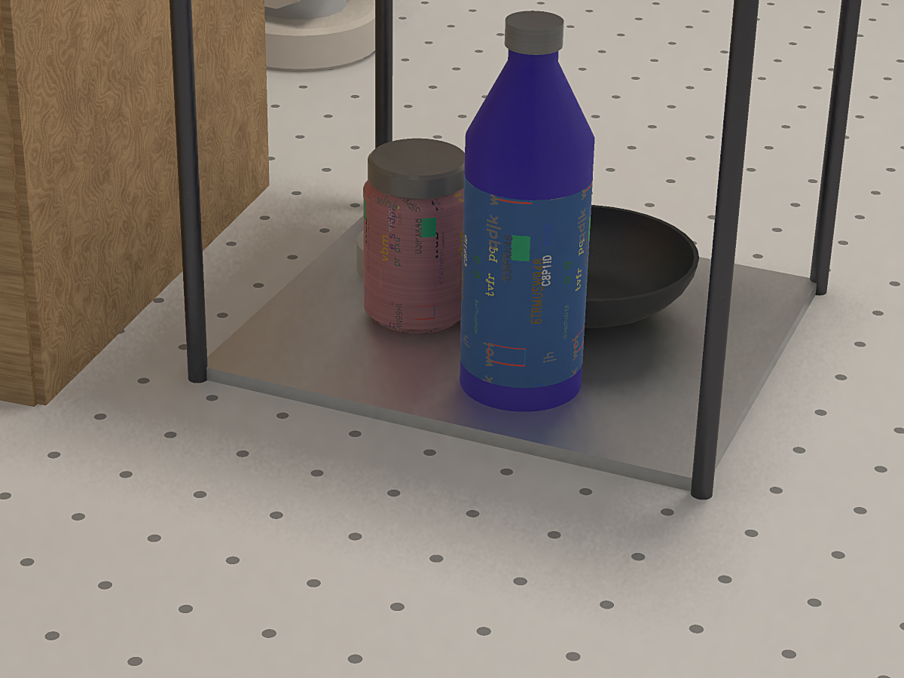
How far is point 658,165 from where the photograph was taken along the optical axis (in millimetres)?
1419

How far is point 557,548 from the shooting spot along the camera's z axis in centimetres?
99.5

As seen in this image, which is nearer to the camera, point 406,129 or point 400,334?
point 400,334

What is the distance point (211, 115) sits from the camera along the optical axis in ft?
4.14

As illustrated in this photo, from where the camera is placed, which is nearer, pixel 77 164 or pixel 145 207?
pixel 77 164

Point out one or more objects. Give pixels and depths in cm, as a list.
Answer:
- bottle [526,228]: 104.4 cm

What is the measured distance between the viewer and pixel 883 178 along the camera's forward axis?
1405mm

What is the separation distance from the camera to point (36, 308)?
1081 millimetres

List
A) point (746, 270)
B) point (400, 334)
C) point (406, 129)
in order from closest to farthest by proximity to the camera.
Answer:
point (400, 334) < point (746, 270) < point (406, 129)

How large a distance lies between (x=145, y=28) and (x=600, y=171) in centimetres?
38.3

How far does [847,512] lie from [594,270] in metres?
0.27

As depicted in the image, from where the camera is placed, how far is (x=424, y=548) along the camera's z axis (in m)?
0.99

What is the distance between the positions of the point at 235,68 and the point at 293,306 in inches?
7.13

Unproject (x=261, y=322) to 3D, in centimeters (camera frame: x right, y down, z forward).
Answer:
(-11.2, -0.9, 118.2)

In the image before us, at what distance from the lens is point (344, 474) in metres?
1.05

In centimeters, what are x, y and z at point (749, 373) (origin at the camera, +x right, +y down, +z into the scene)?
(16.8, 1.9, 113.9)

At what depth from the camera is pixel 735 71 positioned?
927mm

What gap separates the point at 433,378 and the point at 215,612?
23.4cm
